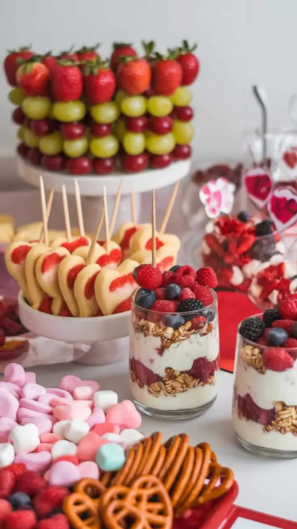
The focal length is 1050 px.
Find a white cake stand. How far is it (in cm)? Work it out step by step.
Pixel: (82, 332)
Endpoints: (20, 315), (128, 345)
Size in pixels = sqrt((128 - 20)^2 + (345 - 315)^2) = 112 px
Actual size: about 10.0 cm
Distance = focal length * actual size / size in pixels = 1050 * 10.0 / 112 = 93.8 cm
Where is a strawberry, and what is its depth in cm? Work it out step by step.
Pixel: (188, 63)
Endpoints: (186, 40), (189, 84)
Size in pixels = sqrt((189 - 186)^2 + (84 - 40)^2) = 44 px
Actual size: about 4.9 cm
Distance = focal length * actual size / size in pixels = 1050 * 4.9 / 44 = 116.9 cm
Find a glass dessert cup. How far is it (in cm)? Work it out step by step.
Pixel: (173, 361)
Endpoints: (172, 419), (176, 312)
Size in pixels = sqrt((176 - 172)^2 + (419 - 312)^2) = 107 px
Actual size: about 8.9 cm
Distance = focal length * actual size / size in pixels = 1050 * 8.9 / 107 = 87.3 cm
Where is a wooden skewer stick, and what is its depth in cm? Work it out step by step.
Pixel: (153, 230)
Endpoints: (153, 189), (153, 266)
Size in pixels = 266 - 189 = 77 px
Actual size: about 6.9 cm
Distance = focal length * actual size / size in pixels = 1050 * 6.9 / 77 = 94.1 cm
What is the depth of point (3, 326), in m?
1.025
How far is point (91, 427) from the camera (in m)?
0.822
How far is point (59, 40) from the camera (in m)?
1.563
